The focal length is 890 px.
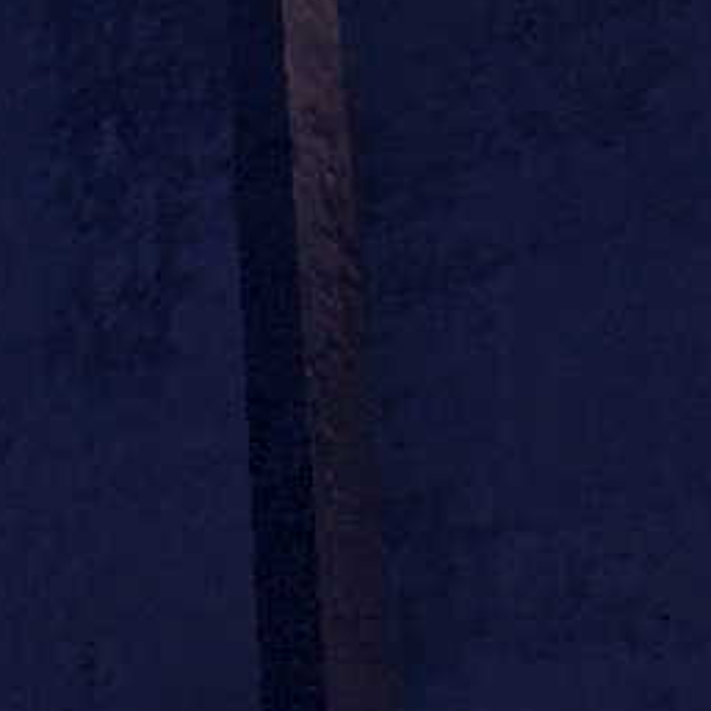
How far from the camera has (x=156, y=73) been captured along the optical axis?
131 cm

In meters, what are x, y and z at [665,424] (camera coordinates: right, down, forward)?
(0.39, 0.09, 1.05)

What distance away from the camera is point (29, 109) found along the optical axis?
1402 millimetres

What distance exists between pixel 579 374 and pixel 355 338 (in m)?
0.32

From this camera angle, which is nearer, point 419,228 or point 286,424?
point 286,424

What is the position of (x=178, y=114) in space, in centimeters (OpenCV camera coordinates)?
(-21, -30, 127)

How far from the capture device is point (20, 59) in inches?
56.5

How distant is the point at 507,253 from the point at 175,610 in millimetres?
622

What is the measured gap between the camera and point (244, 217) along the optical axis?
1.18m

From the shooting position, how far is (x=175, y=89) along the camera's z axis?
50.5 inches

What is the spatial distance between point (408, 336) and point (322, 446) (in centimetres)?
23

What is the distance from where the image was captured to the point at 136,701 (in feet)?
3.50

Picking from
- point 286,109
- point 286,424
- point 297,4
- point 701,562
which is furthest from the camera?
point 297,4

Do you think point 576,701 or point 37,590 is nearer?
point 576,701

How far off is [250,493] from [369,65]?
2.32 feet

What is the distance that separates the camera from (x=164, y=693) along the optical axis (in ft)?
3.45

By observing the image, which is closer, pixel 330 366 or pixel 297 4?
pixel 330 366

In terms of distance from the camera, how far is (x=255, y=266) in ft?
3.82

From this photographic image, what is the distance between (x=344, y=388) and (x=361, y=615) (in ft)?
0.98

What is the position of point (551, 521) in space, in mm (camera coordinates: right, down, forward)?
(251, 213, 1093)

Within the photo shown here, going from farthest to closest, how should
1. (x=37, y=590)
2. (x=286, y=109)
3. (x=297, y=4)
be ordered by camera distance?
(x=297, y=4), (x=286, y=109), (x=37, y=590)

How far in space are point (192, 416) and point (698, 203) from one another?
688 millimetres

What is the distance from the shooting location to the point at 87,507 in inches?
46.2
